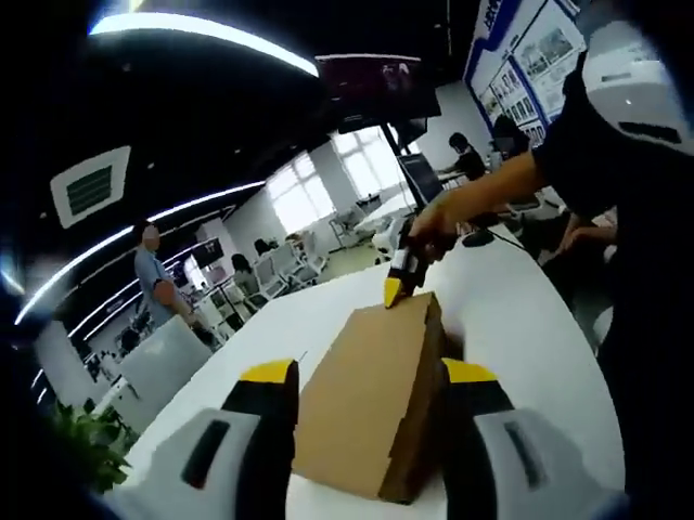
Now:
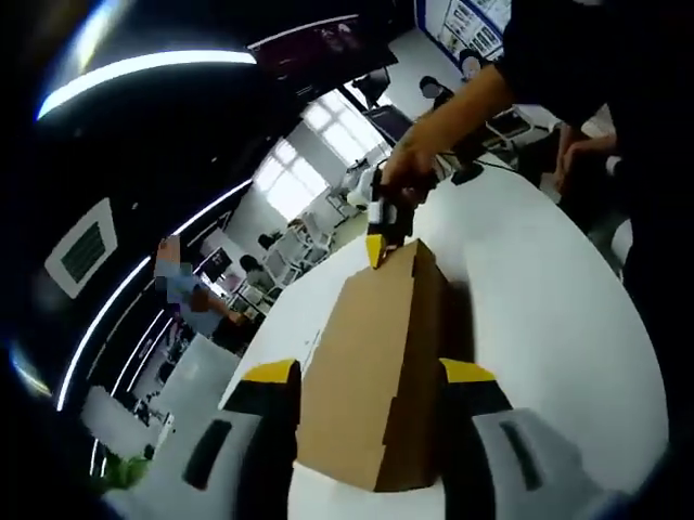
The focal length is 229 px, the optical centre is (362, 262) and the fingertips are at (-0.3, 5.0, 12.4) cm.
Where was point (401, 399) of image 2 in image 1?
[407, 421]
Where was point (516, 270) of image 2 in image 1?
[508, 334]
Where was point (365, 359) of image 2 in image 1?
[376, 385]
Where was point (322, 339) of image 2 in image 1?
[325, 359]
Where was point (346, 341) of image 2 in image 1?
[354, 367]
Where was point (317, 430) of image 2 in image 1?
[318, 440]
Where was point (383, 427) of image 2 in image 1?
[390, 442]
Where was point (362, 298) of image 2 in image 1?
[371, 332]
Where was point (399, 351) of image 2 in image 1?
[410, 383]
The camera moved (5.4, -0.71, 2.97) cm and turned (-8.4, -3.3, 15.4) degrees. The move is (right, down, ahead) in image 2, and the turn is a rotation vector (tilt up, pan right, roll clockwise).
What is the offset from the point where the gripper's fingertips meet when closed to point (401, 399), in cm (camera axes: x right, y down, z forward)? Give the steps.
Match in image 1: (407, 421)
Lens distortion: too large to triangulate
Depth by eye ≈ 15.7 cm
Right of the camera ≈ 3.1 cm
Down from the camera ≈ 11.0 cm
From the fingertips = (right, down, depth) - fingertips = (3.1, 11.0, 15.7) - (-0.3, 5.0, 12.4) = (3.4, 6.0, 3.3) cm
Between the fingers? no
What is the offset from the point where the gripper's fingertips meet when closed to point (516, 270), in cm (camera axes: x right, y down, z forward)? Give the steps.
Match in image 1: (508, 334)
Lens distortion: too large to triangulate
Depth by eye ≈ 26.1 cm
Right of the camera ≈ 21.0 cm
Down from the camera ≈ 1.0 cm
From the fingertips = (right, down, depth) - fingertips = (21.0, 1.0, 26.1) - (-0.3, 5.0, 12.4) = (21.3, -4.0, 13.7) cm
Between the fingers? no
